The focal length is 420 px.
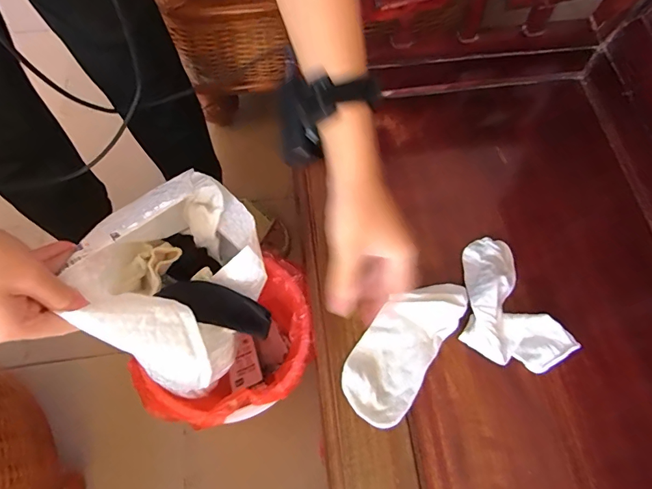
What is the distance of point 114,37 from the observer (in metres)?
0.420

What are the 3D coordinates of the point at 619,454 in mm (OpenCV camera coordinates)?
(297, 212, 425)

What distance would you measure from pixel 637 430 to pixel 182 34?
860mm

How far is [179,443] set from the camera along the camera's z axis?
0.758 meters

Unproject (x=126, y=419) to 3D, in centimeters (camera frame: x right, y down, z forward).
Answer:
(-36.1, 31.6, 76.0)

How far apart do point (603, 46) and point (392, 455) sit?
64.1cm

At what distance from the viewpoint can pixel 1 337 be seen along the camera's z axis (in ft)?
0.807

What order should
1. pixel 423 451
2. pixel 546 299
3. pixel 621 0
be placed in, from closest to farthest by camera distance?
pixel 423 451, pixel 546 299, pixel 621 0

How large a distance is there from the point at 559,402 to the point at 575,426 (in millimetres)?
26

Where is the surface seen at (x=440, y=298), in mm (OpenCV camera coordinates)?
(124, 59, 455)

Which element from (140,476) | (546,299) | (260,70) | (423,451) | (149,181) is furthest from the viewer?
(149,181)

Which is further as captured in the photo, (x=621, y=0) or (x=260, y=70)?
(x=260, y=70)

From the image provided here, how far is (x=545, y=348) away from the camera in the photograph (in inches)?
17.69

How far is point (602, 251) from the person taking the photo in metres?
0.506

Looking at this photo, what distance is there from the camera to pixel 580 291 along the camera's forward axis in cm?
48.4

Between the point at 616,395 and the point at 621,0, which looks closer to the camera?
the point at 616,395

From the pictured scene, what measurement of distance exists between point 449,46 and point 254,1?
0.338 metres

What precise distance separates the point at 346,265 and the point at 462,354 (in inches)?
8.57

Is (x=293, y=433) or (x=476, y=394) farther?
(x=293, y=433)

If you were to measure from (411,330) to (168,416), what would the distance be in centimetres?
34.4

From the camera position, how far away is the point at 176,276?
1.535 feet

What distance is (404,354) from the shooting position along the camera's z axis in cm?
45.1

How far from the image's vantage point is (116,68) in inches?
17.47
